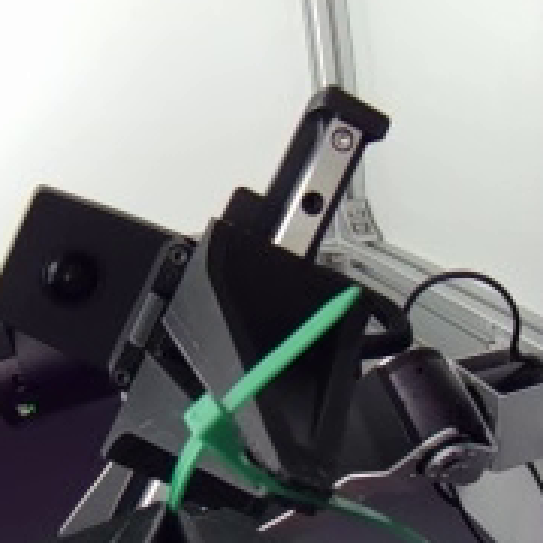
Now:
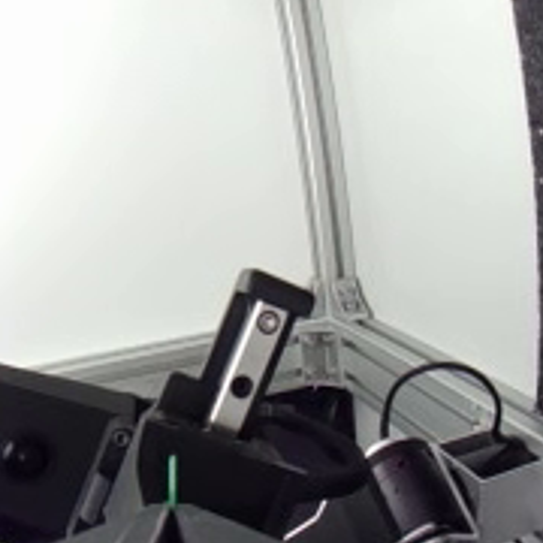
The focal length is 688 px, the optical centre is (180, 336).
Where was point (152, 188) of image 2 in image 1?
[160, 103]
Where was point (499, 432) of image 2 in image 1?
[516, 350]
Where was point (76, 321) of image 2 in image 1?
hidden
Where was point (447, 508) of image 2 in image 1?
[466, 418]
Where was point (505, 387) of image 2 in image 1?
[522, 306]
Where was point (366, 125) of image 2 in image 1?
[380, 44]
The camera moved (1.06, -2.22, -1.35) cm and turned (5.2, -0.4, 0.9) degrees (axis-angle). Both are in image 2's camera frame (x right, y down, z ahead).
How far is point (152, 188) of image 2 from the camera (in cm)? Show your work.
Same point in image 1: (160, 103)
Lens distortion: too large to triangulate
Estimated depth ≈ 74.8 cm
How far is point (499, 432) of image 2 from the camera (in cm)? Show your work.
Same point in image 1: (516, 350)
Lens distortion: too large to triangulate
Estimated depth ≈ 44.2 cm
